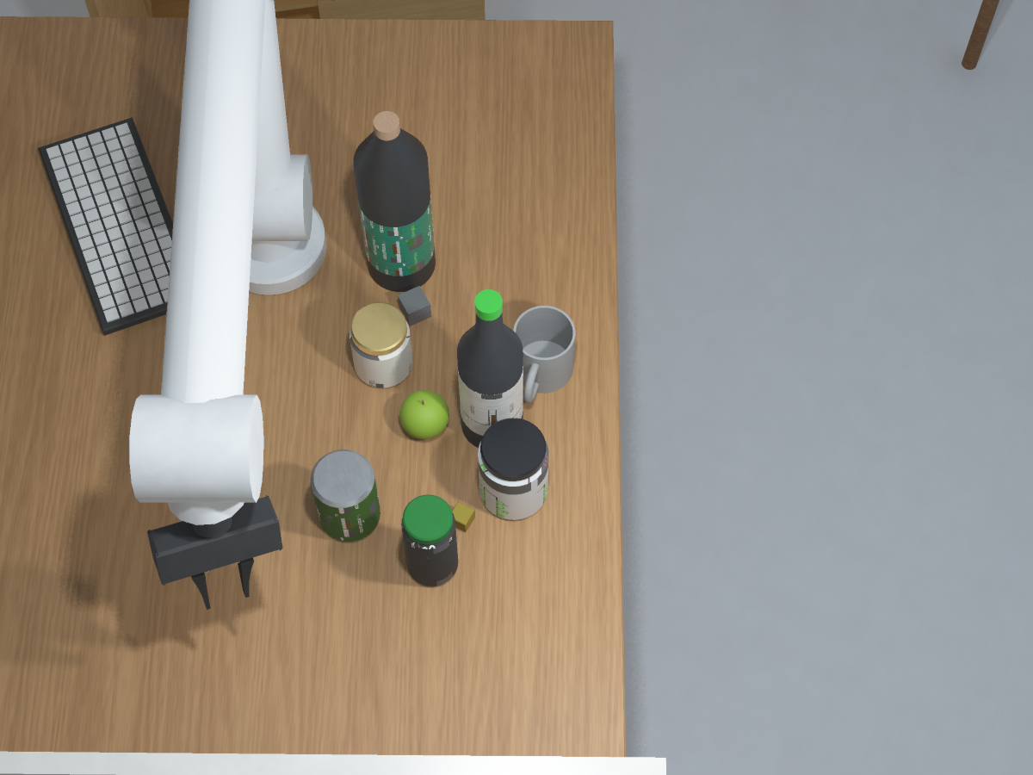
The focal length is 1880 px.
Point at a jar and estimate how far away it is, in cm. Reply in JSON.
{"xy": [380, 344], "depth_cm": 225.8}
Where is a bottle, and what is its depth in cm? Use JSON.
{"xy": [489, 369], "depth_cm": 212.6}
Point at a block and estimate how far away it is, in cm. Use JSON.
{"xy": [414, 306], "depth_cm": 236.0}
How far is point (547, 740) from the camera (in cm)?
213.5
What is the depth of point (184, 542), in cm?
195.1
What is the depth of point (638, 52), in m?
3.55
